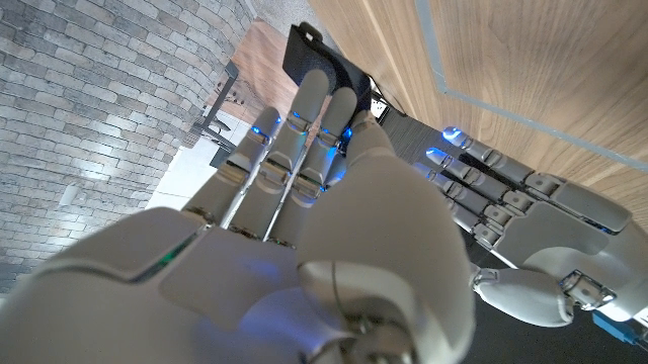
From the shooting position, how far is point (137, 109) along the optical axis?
403mm

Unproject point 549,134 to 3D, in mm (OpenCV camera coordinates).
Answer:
(326, -69, 318)

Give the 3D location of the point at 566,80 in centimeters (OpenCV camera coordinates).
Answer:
(25.0, -10.0, 22.8)

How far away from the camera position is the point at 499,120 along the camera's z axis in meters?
0.37

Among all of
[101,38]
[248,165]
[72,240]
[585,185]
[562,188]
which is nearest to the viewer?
[248,165]

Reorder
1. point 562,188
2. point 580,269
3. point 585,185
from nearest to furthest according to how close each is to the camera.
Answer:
1. point 580,269
2. point 562,188
3. point 585,185

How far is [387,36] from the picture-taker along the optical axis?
37.0 cm

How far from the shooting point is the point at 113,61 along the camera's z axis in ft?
1.15

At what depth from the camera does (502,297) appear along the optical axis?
208 mm

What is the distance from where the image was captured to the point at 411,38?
0.33m

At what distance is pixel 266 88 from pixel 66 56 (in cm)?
32.1

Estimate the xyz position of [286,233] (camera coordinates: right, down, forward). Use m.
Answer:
(-0.016, 0.021, 0.110)

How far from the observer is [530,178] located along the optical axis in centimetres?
22.5

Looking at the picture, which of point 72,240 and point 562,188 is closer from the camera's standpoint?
point 562,188

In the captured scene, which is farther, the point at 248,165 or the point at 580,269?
the point at 580,269

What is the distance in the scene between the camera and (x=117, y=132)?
1.323 feet

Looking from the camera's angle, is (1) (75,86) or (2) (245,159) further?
(1) (75,86)

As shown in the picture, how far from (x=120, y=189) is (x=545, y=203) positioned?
2.174ft

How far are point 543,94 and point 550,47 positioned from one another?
0.07 metres

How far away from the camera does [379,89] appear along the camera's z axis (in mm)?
605

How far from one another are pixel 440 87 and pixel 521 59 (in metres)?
0.16

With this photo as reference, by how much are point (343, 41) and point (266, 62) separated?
0.17m

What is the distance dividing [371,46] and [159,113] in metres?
0.42
